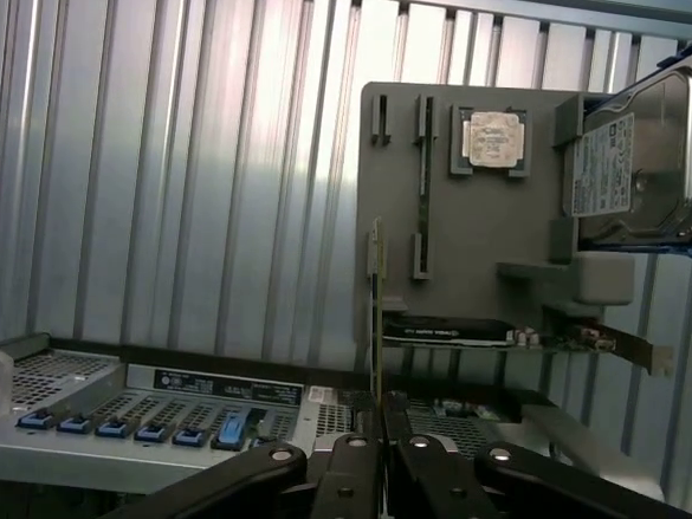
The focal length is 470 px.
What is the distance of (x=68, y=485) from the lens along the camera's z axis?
221 mm

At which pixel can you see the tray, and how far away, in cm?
(472, 246), 38.2 cm

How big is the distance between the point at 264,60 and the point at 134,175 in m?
0.145

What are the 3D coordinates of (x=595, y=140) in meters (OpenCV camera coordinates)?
(0.178, -0.085, 0.328)

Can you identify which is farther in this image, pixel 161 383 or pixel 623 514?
pixel 161 383

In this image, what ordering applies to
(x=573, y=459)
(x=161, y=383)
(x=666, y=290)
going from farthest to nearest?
(x=666, y=290) → (x=161, y=383) → (x=573, y=459)

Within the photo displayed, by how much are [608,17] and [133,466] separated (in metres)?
0.477

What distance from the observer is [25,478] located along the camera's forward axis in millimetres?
221

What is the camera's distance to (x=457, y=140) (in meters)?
0.372

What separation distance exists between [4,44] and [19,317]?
227 millimetres

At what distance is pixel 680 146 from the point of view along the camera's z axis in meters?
0.246

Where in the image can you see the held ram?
(377,317)

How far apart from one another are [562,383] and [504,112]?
0.771 feet

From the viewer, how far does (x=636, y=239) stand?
284 millimetres

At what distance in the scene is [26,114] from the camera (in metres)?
0.388

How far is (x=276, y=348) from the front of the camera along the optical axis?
1.273 feet

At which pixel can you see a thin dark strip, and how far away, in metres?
(424,176), 0.371 metres

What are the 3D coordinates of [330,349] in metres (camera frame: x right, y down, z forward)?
(-0.013, 0.075, 0.388)

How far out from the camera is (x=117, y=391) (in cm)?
35.8

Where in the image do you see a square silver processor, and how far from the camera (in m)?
[493, 137], 0.369 m

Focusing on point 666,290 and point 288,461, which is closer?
point 288,461
